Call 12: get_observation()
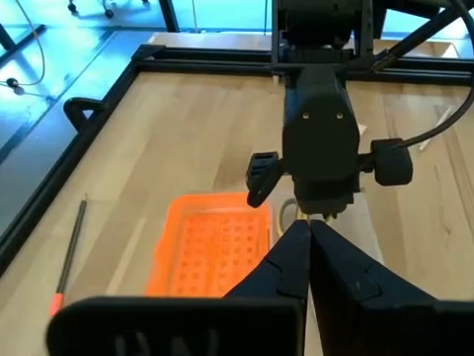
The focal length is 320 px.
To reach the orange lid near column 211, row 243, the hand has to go left.
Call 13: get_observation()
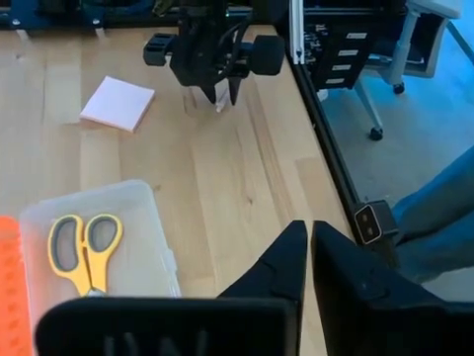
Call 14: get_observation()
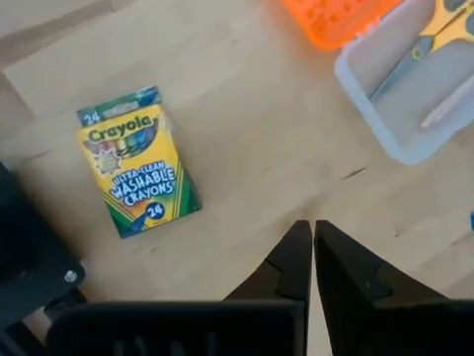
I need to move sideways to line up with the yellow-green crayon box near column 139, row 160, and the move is 12.4 cm left.
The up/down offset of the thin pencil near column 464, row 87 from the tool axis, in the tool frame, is 3.4 cm up.
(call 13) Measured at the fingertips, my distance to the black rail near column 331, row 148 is 39.3 cm.
